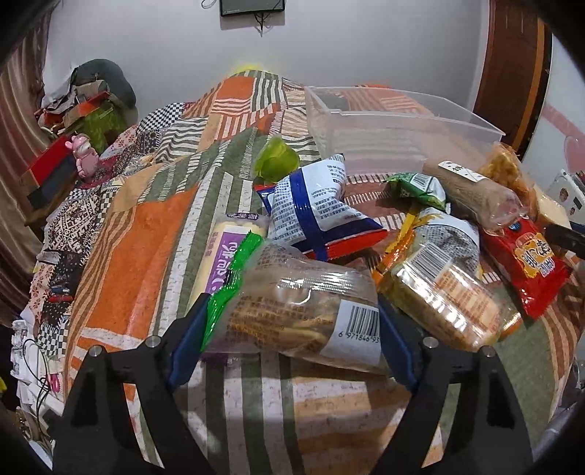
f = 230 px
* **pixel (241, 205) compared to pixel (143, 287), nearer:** pixel (143, 287)
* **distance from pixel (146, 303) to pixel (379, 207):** 0.214m
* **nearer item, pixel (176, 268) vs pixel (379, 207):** pixel (176, 268)
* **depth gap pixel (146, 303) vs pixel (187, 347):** 0.075m
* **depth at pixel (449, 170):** 0.162m
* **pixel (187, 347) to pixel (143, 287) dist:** 0.125m
